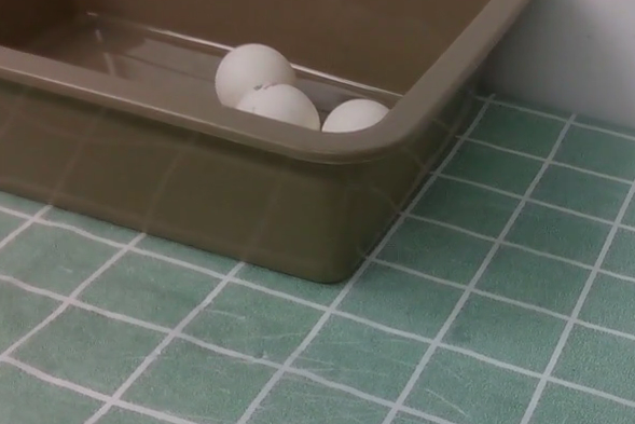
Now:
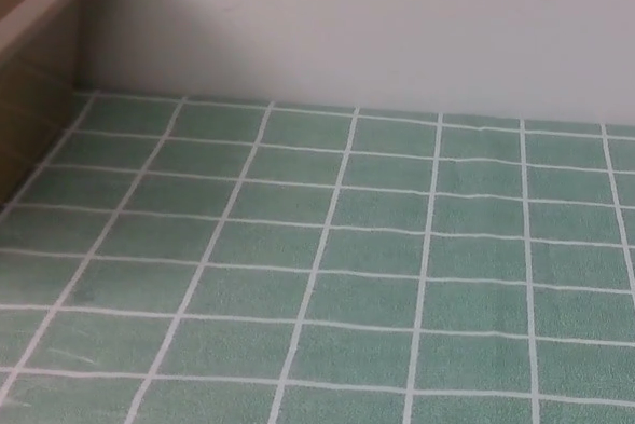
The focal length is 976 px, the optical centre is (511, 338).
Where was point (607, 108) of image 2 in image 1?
out of view
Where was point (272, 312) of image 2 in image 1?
[633, 393]
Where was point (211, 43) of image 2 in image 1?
[612, 67]
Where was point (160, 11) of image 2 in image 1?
[570, 29]
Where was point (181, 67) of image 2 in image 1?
[576, 85]
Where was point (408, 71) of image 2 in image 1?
out of view
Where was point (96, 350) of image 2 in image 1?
[467, 400]
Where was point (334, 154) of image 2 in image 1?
out of view
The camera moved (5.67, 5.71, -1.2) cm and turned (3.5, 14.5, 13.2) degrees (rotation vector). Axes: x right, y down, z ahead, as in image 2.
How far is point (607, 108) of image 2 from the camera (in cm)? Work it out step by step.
Same point in image 1: out of view, so can't triangulate
Depth ≈ 58.9 cm
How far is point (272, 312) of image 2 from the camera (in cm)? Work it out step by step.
Same point in image 1: (633, 393)
Lens distortion: small
Corrected for the turn = (633, 393) rotated by (-3.5, -14.5, -13.2) degrees = (403, 452)
Shift in y = 452 - 312 = 140 px
Pixels from centre = 452 - 338 = 114 px
Depth = (focal length * move down - pixels from centre * move ahead) / shift = (976 * 5.71 - 114 * (-1.2)) / 140 = (5572.96 - (-136.8)) / 140 = 5709.76 / 140 = 40.8 cm
